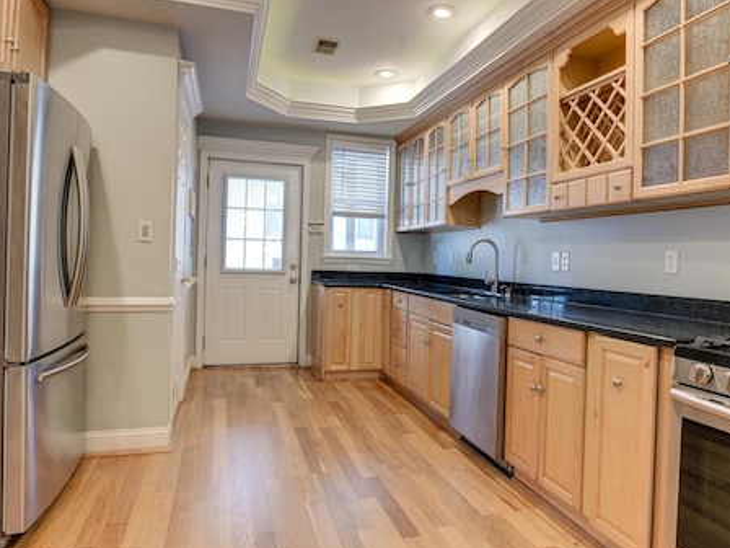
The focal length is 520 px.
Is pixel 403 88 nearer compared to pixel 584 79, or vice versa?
pixel 584 79

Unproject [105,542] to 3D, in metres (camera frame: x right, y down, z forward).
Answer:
(-1.01, 1.05, 2.14)

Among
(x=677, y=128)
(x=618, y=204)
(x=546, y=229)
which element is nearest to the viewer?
(x=677, y=128)

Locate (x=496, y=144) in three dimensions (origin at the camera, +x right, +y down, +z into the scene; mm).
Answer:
(881, -863, 3421)

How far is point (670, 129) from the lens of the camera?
2.03 m

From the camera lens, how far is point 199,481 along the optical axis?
2.68 m

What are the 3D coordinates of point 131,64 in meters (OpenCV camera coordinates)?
(-1.29, -1.17, 3.01)

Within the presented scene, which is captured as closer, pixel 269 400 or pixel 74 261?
pixel 74 261

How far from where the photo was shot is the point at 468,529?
218cm

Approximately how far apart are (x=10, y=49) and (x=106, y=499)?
6.74 ft

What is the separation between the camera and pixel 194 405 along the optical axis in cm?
395

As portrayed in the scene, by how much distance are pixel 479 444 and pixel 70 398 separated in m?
2.07

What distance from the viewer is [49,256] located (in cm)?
225

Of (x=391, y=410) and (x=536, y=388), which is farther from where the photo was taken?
(x=391, y=410)

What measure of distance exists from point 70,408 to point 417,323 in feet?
7.42

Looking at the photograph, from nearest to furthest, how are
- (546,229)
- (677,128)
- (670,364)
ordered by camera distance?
(670,364) < (677,128) < (546,229)

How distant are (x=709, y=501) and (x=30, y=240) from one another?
249 centimetres

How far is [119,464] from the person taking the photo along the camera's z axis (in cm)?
292

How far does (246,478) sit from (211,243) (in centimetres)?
289

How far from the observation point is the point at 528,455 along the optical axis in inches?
96.8

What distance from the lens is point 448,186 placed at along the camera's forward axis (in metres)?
4.14

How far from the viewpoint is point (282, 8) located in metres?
3.43

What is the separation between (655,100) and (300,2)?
88.6 inches
